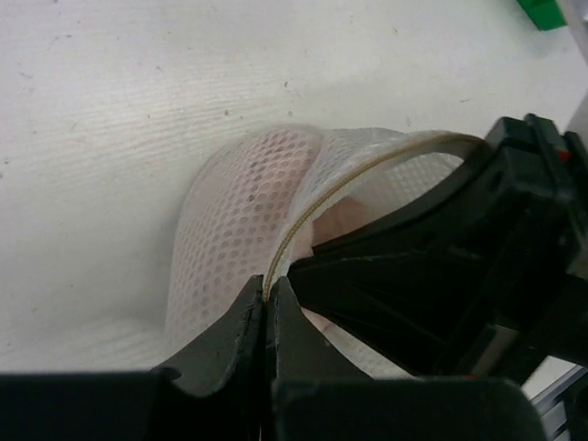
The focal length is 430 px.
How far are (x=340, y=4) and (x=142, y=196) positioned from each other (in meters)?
0.181

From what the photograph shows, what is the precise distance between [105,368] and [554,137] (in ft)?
0.759

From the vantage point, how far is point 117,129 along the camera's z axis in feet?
0.742

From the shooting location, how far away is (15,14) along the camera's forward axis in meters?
0.204

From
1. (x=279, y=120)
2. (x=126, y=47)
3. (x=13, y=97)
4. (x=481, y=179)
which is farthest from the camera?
(x=279, y=120)

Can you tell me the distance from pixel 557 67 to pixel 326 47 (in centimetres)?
25.4

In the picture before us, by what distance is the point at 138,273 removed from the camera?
0.764 feet

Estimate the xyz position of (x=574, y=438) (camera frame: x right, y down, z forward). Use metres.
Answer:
(0.267, 0.208, 0.410)

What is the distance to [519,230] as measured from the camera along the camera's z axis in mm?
130

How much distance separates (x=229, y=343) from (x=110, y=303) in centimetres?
16.3

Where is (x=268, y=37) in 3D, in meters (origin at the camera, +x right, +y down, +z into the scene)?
(-0.016, -0.113, 0.263)

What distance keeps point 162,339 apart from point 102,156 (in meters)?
0.103

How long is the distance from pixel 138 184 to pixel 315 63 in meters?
0.136

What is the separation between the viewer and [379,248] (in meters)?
0.175

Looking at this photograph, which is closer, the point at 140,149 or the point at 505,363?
the point at 505,363

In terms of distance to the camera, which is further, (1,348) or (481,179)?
(1,348)

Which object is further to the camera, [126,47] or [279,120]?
[279,120]

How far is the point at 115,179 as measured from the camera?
226mm

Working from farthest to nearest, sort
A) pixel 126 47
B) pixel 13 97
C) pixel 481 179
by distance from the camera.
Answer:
pixel 126 47, pixel 13 97, pixel 481 179

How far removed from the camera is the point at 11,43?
8.03 inches

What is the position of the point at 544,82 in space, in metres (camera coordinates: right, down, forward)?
(0.228, -0.126, 0.386)

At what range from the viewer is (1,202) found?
204 mm

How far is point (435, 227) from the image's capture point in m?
0.159
